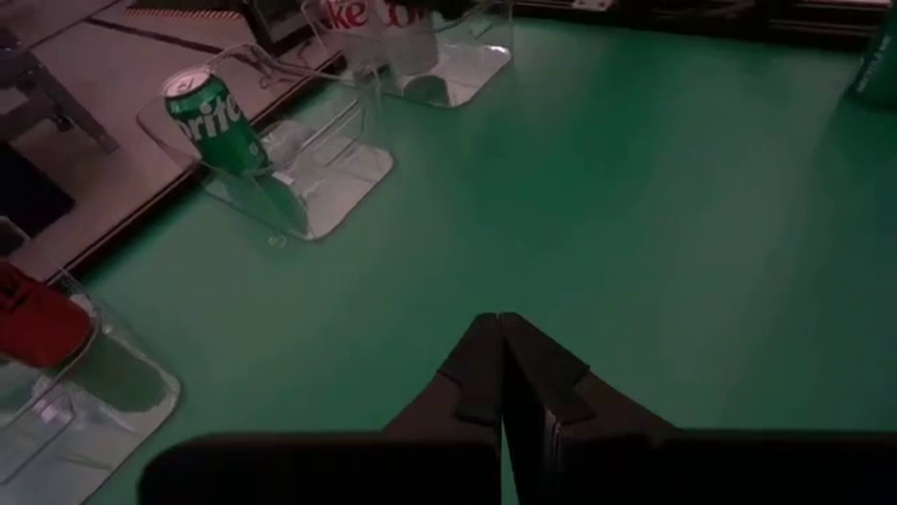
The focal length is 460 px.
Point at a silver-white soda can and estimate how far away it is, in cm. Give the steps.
Pixel: (409, 35)
Opposite edges: (383, 40), (431, 27)
Apparent span = sqrt((431 - 383)**2 + (40 - 27)**2) = 50 px
Physical span ~ 6.2 cm
Depth = focal length * physical span / apparent span = 460 * 6.2 / 50 = 57.0 cm
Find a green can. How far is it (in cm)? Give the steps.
Pixel: (201, 104)
Opposite edges: (194, 142), (240, 109)
Apparent span = sqrt((240 - 194)**2 + (142 - 109)**2) = 57 px
Physical span ~ 5.9 cm
Depth = focal length * physical span / apparent span = 460 * 5.9 / 57 = 47.6 cm
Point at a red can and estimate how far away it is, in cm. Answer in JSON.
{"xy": [45, 323], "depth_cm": 39.8}
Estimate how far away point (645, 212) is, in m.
0.410
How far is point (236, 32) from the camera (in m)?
2.956
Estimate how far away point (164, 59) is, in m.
2.910
